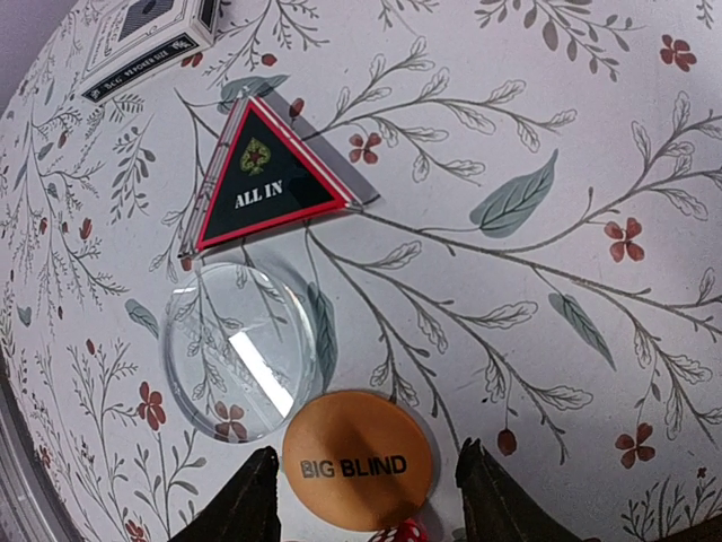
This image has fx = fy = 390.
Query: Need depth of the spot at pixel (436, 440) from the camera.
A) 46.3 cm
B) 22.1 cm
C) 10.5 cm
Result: C
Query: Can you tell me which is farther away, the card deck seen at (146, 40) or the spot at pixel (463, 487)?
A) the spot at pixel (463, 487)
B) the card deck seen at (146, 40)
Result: B
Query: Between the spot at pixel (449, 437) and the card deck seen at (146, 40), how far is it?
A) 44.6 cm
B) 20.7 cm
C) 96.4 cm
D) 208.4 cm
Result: B
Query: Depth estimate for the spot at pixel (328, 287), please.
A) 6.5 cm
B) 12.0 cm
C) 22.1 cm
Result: B
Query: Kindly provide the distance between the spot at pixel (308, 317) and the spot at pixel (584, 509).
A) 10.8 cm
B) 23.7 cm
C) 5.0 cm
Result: A
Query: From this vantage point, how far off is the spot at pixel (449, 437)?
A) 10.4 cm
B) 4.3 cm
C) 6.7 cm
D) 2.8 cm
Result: A
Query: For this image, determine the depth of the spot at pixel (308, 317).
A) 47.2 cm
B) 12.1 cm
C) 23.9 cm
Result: B
